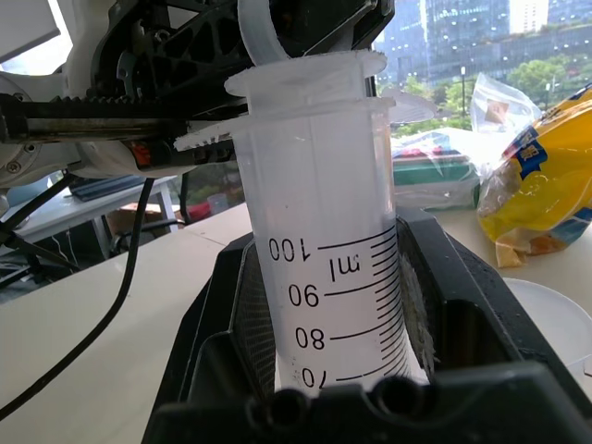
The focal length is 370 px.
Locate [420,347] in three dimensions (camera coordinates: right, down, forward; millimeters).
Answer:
(26, 25, 74)

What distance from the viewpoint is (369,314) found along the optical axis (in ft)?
0.26

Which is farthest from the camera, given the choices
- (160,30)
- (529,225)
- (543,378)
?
(529,225)

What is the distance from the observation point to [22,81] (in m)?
0.17

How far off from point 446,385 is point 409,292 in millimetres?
27

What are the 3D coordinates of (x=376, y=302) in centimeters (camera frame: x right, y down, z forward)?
(1.8, 1.7, 7.9)

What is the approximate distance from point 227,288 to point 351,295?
0.03 metres

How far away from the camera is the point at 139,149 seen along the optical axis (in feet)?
0.45

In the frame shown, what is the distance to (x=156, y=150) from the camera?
13.6 cm

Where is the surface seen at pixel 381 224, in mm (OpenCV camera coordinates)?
(19, 1, 78)

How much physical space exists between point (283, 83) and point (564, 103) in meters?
0.43

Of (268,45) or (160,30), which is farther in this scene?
(160,30)

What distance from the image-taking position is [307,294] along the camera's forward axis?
3.07 inches

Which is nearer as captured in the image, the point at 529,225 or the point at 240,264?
the point at 240,264

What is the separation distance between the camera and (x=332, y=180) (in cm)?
7.2

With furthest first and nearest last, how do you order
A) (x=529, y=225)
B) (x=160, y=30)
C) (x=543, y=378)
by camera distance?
(x=529, y=225)
(x=160, y=30)
(x=543, y=378)

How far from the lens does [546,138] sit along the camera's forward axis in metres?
0.36

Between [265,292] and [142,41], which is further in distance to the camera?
[142,41]

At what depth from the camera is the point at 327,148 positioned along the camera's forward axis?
7.1cm

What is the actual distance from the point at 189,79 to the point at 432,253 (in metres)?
0.08

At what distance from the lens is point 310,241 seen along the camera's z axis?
75mm

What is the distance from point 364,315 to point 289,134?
0.134 feet

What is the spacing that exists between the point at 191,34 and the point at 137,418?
9.59 inches
